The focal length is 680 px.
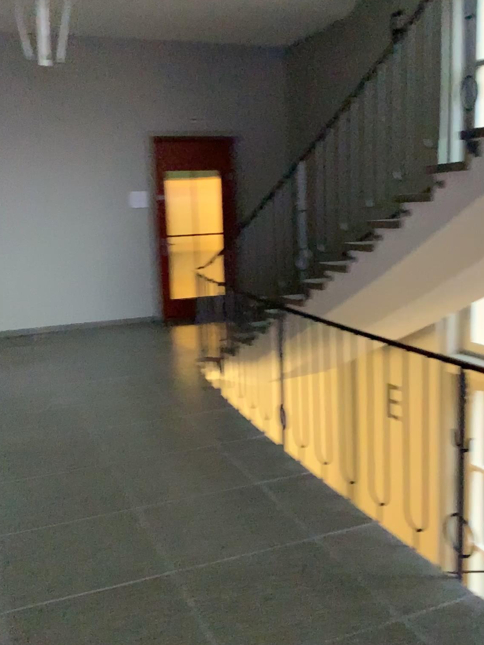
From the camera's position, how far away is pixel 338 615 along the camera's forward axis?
2.59 meters

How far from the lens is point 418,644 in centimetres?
240

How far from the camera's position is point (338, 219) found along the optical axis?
15.8 ft

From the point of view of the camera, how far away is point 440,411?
276 centimetres

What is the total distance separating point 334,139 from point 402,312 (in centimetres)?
132

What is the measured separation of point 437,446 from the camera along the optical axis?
9.19ft

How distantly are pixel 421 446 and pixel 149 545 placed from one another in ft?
4.27

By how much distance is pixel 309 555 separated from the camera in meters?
3.02

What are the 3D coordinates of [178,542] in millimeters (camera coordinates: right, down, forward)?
(-292, 1008, 3155)

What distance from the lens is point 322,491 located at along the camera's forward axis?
367cm

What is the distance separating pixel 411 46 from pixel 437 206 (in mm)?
936

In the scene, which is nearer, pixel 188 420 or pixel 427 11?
pixel 427 11

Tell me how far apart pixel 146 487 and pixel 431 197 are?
2289 millimetres

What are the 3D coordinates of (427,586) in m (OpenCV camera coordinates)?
(0.74, 1.05, 2.72)

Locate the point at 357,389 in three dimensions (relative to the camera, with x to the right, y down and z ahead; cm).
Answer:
(56, 32, 329)

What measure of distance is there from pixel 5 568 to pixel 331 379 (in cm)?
178

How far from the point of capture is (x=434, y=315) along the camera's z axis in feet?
16.3

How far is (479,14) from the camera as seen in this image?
10.9ft

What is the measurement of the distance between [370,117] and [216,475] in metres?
2.42
